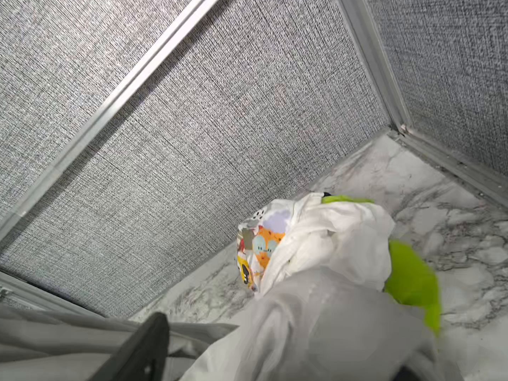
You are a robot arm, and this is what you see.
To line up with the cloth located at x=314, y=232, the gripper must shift right.
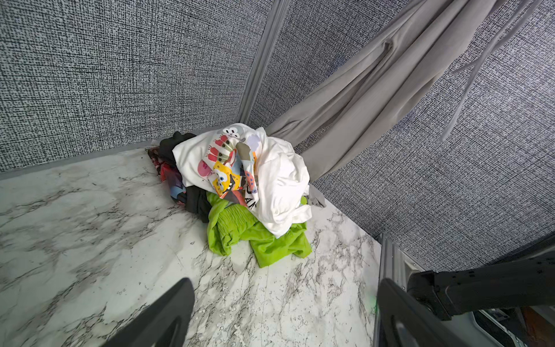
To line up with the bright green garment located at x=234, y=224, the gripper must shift left.
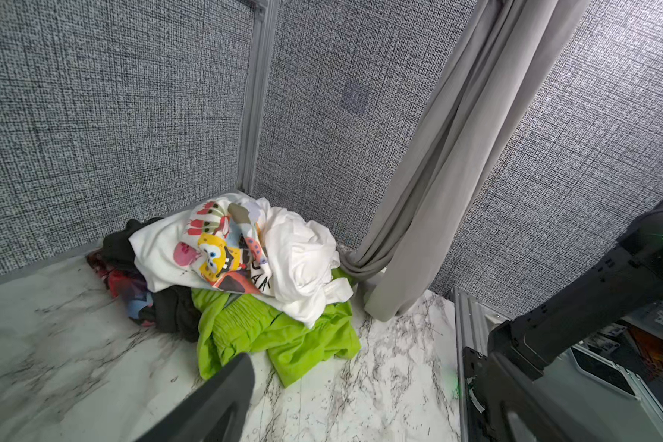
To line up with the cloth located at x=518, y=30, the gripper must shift right.
